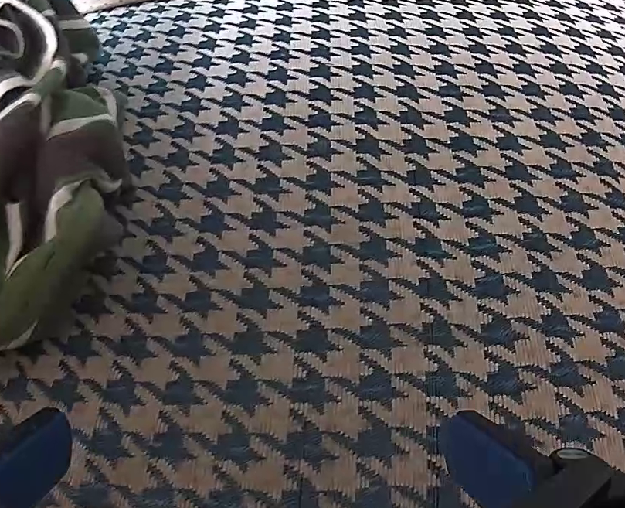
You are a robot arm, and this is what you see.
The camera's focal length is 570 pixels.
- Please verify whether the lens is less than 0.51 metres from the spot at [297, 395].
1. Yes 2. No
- 1.
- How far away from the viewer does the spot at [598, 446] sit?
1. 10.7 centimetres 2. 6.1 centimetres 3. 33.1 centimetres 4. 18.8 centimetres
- 4.
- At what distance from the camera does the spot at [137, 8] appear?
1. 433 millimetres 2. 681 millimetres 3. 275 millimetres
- 1.
